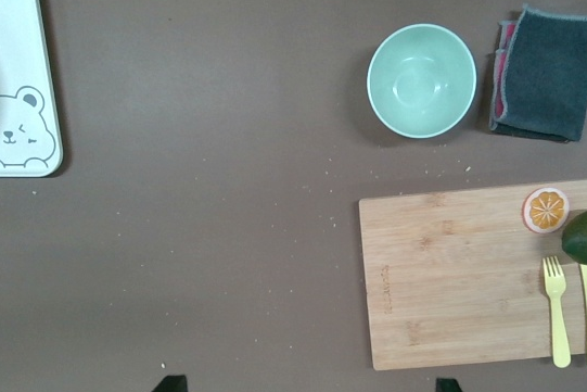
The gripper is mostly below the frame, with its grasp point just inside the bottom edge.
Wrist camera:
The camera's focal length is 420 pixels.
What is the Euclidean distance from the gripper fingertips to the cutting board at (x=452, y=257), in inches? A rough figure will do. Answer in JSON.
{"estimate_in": 16}

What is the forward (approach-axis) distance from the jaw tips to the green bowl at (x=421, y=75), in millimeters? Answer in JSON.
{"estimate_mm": 355}

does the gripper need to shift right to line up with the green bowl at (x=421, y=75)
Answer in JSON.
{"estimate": true}

